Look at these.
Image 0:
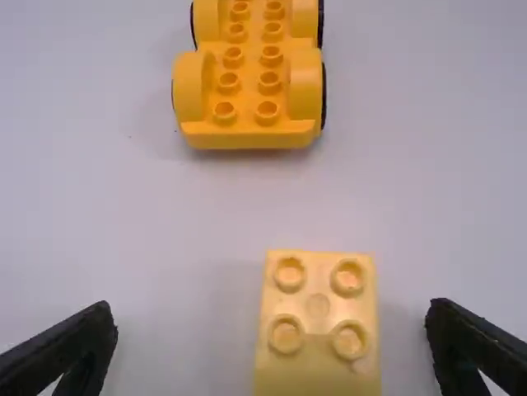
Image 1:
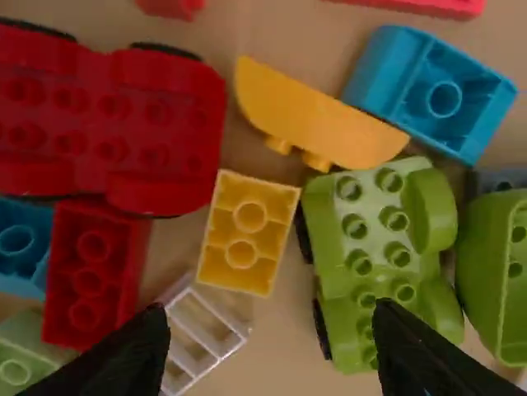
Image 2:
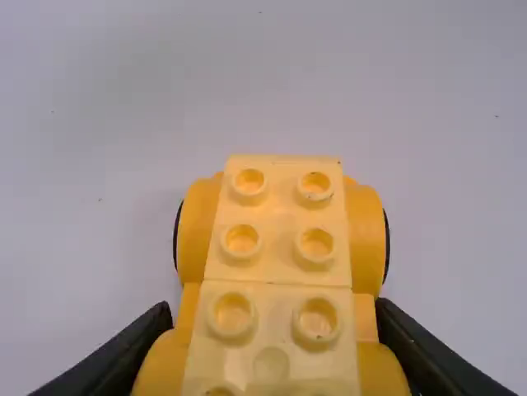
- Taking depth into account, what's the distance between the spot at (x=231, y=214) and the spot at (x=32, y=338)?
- ~3.1 inches
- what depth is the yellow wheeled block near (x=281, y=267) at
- ~2.8 inches
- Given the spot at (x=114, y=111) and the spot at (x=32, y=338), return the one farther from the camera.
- the spot at (x=114, y=111)
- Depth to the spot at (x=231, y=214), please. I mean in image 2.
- ~3.1 inches
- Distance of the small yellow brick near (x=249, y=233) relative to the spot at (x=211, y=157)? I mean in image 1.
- ~1.3 inches
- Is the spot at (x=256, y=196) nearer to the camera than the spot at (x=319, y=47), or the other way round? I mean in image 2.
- the spot at (x=256, y=196)
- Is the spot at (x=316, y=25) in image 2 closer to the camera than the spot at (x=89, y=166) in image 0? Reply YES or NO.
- NO
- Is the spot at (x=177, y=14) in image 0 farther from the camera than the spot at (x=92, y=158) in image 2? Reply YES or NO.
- YES
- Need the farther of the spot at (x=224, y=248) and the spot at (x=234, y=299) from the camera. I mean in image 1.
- the spot at (x=234, y=299)
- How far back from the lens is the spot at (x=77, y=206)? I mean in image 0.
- ~5.2 inches
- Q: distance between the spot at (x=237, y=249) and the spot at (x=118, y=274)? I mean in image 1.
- ~2.0 inches
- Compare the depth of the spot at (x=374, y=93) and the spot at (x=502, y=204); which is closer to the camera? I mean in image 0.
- the spot at (x=502, y=204)
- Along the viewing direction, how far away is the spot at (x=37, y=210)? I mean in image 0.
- ~5.2 inches
